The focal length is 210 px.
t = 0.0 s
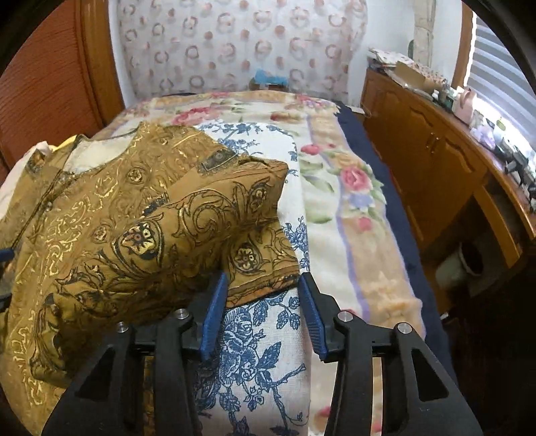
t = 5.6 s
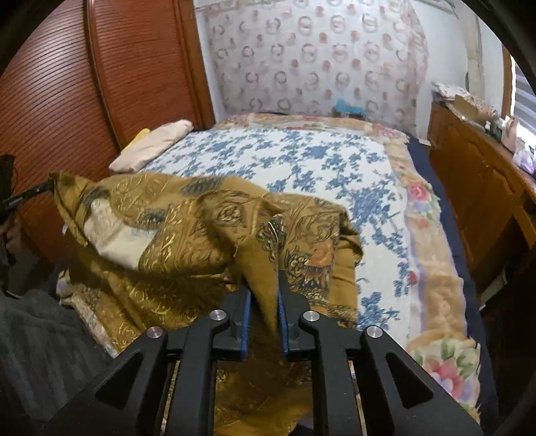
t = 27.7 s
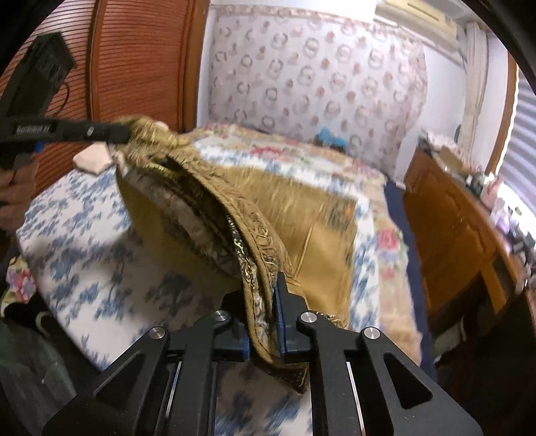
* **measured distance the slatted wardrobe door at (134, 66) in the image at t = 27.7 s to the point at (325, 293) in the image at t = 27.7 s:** 50.0 inches
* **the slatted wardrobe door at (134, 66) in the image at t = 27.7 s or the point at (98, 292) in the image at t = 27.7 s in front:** the point at (98, 292) in the image at t = 27.7 s
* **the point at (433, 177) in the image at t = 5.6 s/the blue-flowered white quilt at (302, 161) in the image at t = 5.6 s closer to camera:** the blue-flowered white quilt at (302, 161) in the image at t = 5.6 s
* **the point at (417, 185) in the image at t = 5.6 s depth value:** 26.9 inches
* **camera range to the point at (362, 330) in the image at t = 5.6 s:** 5.7 inches
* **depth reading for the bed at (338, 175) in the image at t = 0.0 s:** 24.5 inches
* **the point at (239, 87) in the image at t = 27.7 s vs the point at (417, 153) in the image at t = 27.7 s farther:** the point at (239, 87) in the image at t = 27.7 s
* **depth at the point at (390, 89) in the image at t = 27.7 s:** 53.9 inches
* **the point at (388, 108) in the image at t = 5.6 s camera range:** 60.2 inches
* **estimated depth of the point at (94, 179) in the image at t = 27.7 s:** 12.8 inches
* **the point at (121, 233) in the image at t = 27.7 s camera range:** 9.2 inches
